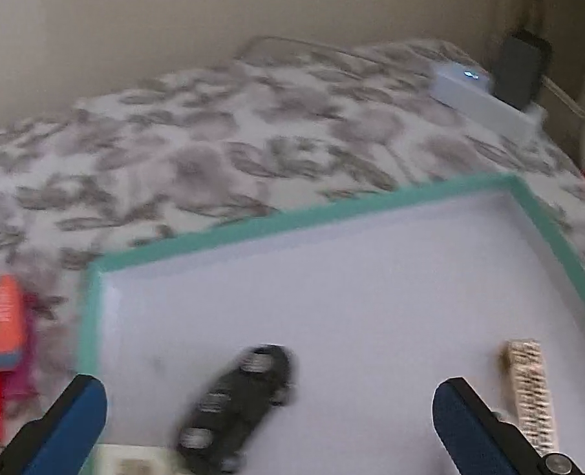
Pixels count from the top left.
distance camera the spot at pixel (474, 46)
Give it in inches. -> 20.1 inches
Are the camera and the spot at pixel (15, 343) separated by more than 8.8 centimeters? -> Yes
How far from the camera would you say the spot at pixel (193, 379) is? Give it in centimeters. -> 20.2 centimeters
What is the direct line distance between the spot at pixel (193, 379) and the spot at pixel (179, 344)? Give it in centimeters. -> 2.5 centimeters
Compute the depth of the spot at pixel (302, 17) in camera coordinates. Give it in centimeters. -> 45.5 centimeters
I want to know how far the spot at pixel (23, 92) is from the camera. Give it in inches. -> 16.9 inches
